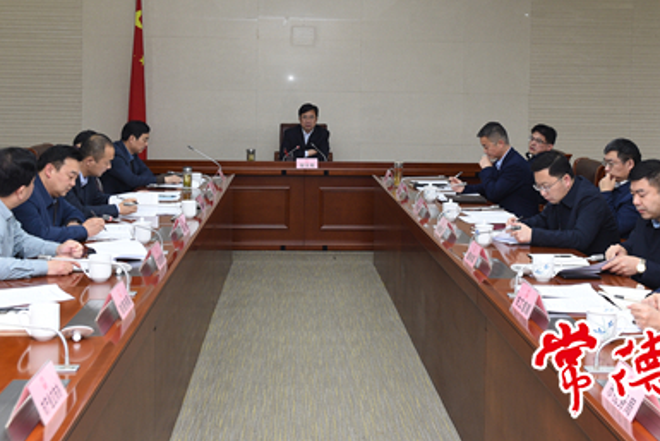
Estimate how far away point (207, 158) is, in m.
7.801
